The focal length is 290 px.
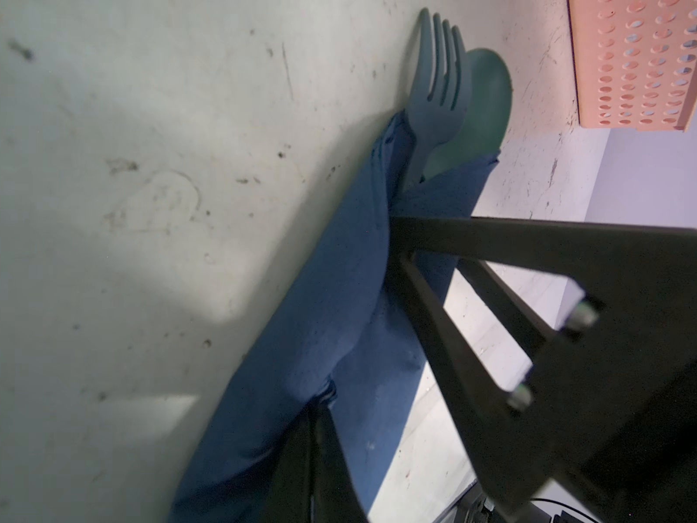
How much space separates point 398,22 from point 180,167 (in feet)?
0.296

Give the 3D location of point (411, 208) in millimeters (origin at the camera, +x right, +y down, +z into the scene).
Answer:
(22, -18, 113)

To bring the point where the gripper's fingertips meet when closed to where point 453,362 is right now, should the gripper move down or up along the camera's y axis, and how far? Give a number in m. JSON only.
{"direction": "up", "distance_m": 0.023}

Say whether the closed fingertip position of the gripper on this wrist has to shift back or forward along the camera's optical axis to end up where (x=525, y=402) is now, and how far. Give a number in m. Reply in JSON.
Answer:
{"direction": "back", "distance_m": 0.018}

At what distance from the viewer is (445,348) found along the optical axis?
0.298 ft

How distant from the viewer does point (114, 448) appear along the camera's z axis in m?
0.062

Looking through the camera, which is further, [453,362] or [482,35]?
[482,35]

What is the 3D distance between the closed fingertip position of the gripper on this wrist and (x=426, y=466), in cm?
17.1

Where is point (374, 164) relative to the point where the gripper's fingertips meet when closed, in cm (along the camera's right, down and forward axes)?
(2.0, -8.0, 0.5)

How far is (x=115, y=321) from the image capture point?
0.057 metres

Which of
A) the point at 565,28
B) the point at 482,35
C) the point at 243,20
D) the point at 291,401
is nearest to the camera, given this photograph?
the point at 243,20

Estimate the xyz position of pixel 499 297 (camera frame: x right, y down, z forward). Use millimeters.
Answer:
(64, 15, 138)

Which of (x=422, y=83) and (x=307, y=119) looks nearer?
(x=307, y=119)

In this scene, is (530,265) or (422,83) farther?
(422,83)

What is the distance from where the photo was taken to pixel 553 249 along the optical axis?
0.236 ft

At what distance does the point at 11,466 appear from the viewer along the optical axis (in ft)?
0.160

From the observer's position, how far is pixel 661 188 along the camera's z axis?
59.8 cm

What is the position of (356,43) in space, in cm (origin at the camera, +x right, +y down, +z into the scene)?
(0.2, -6.3, 9.1)

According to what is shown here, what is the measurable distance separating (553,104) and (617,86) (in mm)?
81

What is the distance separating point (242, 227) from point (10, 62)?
4.8 centimetres

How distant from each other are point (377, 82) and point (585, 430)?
103 mm

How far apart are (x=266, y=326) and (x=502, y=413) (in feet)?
0.214

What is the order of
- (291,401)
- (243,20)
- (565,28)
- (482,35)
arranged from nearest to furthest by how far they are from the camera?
(243,20)
(291,401)
(482,35)
(565,28)

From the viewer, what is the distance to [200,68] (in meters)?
0.060

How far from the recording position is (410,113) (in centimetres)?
10.4

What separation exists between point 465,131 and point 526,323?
7.8cm

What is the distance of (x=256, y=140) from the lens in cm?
7.2
